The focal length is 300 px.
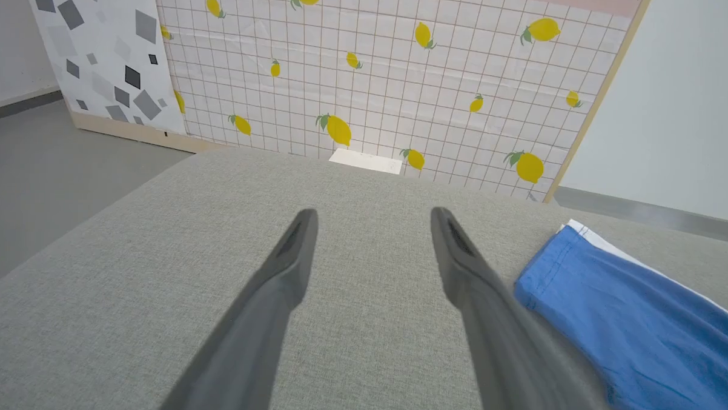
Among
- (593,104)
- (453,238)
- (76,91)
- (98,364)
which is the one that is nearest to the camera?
(453,238)

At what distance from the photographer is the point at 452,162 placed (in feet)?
2.956

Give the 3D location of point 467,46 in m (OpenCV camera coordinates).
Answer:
(0.258, -0.395, 0.721)

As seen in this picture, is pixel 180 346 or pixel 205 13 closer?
pixel 180 346

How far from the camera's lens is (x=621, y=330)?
0.218 metres

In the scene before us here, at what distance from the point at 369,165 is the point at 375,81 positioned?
0.236 metres

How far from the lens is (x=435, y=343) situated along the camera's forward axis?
21.7 cm

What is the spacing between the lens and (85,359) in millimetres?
190

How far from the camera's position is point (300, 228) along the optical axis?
0.328ft

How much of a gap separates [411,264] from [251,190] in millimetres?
214

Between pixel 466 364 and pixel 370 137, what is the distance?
77.4cm

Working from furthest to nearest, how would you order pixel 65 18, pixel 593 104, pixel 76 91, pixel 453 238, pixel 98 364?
pixel 76 91 → pixel 65 18 → pixel 593 104 → pixel 98 364 → pixel 453 238

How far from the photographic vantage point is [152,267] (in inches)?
10.04

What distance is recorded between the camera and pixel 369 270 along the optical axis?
0.267 metres

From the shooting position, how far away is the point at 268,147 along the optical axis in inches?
39.70

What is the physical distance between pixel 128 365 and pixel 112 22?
113.5 cm

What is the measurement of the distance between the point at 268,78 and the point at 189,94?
0.305 metres

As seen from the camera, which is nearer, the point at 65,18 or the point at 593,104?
the point at 593,104

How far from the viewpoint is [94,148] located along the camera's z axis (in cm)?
109.2

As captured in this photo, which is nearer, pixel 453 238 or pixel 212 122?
pixel 453 238

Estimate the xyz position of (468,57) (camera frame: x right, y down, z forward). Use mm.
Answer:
(264, -374, 734)

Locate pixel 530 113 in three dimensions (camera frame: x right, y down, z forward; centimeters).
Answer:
(44.2, -24.4, 77.7)

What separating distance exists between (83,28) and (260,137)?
66.1 cm
